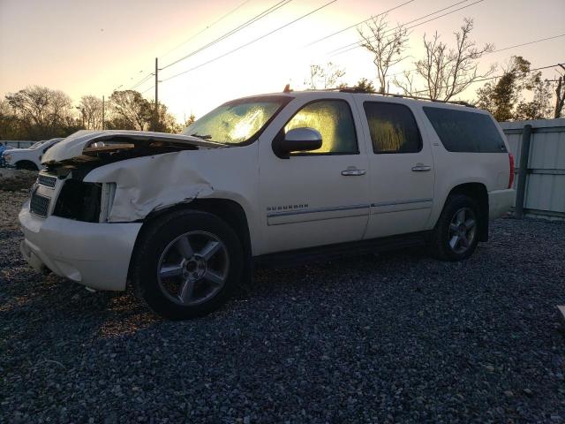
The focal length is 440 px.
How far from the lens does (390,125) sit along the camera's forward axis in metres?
4.58

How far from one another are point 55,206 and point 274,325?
1861 mm

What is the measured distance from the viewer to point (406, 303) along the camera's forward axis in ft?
12.5

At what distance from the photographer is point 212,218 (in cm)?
336

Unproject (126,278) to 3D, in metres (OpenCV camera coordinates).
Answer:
(-1.10, 0.47, 3.09)

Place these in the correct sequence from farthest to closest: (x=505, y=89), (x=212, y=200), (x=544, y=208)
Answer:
(x=505, y=89) → (x=544, y=208) → (x=212, y=200)

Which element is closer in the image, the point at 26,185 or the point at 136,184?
the point at 136,184

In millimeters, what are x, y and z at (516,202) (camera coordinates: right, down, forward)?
(5169, -204, 9602)

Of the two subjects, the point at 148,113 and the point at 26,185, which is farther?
the point at 148,113

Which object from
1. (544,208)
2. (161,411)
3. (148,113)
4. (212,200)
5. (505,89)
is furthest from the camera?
(148,113)

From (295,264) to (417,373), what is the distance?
152cm

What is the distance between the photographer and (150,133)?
3268 millimetres

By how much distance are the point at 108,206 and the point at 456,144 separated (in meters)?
3.97

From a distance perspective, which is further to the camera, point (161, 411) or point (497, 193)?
point (497, 193)

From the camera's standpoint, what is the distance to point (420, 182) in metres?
4.71

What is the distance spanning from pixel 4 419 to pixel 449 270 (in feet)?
14.1

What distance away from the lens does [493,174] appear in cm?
552

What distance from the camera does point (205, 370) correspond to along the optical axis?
8.54ft

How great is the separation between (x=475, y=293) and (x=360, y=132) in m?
1.89

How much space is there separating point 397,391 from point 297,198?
71.8 inches

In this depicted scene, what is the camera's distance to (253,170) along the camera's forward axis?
3543 millimetres

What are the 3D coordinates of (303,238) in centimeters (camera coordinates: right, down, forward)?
(19, 24, 391)

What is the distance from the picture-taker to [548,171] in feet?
29.9
